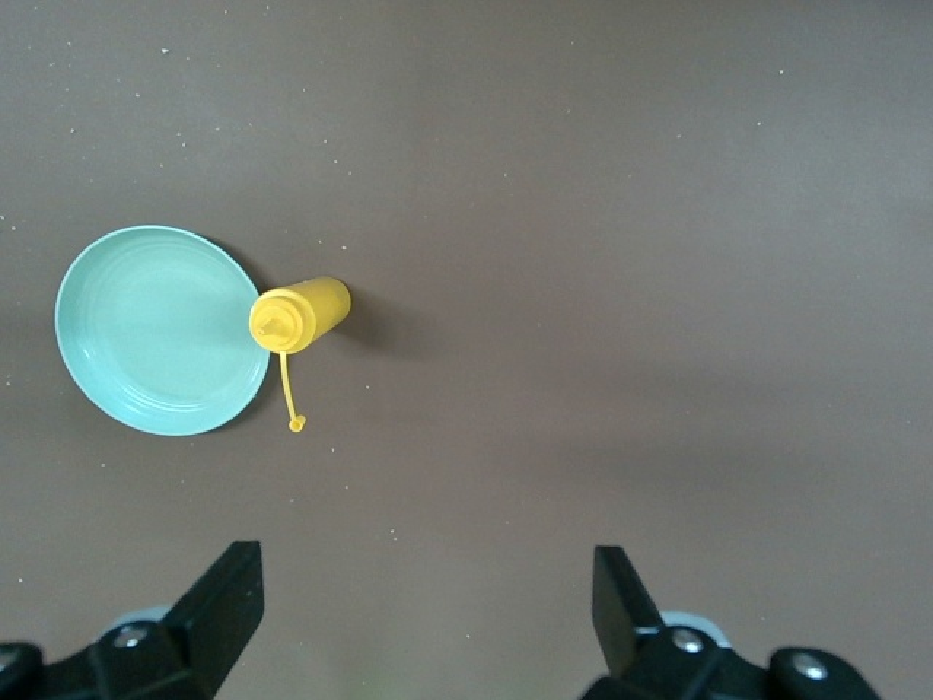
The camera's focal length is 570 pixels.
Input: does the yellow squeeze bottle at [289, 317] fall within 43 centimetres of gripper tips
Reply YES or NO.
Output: YES
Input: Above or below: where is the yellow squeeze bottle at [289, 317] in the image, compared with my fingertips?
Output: above
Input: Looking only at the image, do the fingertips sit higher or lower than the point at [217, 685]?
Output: higher
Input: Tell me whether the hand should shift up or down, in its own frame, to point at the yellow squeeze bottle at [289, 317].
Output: up
